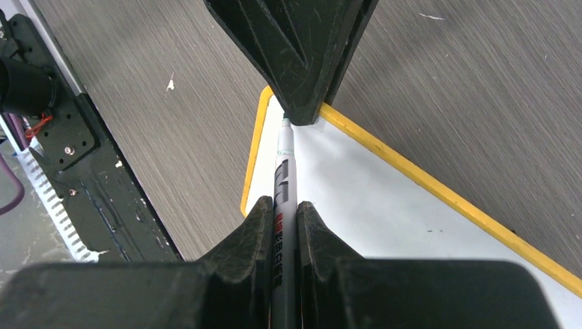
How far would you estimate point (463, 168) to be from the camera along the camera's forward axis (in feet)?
1.058

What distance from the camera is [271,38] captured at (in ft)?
0.460

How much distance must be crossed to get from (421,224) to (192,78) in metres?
0.305

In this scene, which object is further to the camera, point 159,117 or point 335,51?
point 159,117

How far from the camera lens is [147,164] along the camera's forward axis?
0.391m

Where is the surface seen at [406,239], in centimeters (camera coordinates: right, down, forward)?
(6.7, 4.4, 18.6)

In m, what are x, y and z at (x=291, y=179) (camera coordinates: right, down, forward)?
(0.000, 0.007, 0.142)

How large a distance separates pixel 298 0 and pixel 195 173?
28.9 centimetres

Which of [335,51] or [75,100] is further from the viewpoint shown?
[75,100]

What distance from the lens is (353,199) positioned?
191mm

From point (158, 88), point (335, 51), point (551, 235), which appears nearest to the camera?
point (335, 51)

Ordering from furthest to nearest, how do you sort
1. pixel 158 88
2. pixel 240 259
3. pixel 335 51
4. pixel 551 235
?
pixel 158 88 > pixel 551 235 > pixel 335 51 > pixel 240 259

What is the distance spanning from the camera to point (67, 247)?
0.413 meters

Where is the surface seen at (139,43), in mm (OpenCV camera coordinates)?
(-181, -145, 388)

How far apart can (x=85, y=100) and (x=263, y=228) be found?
397 mm

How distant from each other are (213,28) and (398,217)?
303 mm

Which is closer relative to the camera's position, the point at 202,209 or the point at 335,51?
the point at 335,51

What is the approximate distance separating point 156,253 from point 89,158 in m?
0.147

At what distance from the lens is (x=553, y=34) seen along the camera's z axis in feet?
0.996

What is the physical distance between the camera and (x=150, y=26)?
385 mm

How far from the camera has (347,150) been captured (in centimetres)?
17.3

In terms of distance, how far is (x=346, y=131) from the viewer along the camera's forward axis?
16.4 centimetres

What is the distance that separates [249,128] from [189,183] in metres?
0.096
